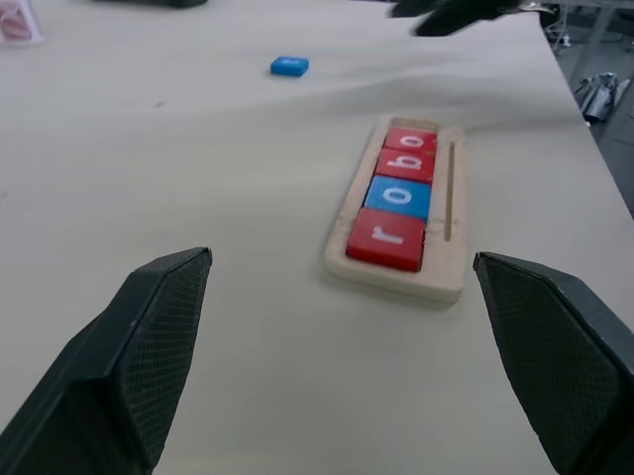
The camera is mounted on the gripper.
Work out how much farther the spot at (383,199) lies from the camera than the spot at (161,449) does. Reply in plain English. The depth of the spot at (383,199) minus the depth of the spot at (161,449) comes out to 0.134 meters.
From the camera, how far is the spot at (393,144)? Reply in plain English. From the lens, the spot at (393,144) is about 0.252 meters away.
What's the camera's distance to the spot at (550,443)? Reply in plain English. The distance from the camera to the spot at (550,443) comes out to 0.071 meters.
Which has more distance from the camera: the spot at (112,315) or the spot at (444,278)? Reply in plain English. Given the spot at (444,278) and the spot at (112,315), the farther one from the lens is the spot at (444,278).
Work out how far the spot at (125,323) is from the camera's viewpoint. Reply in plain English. From where the picture was taken, the spot at (125,323) is about 0.062 meters away.
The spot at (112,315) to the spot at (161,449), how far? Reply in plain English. Measured point to point, the spot at (112,315) and the spot at (161,449) are 0.028 meters apart.
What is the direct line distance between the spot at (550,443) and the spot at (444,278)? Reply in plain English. The spot at (550,443) and the spot at (444,278) are 0.101 meters apart.
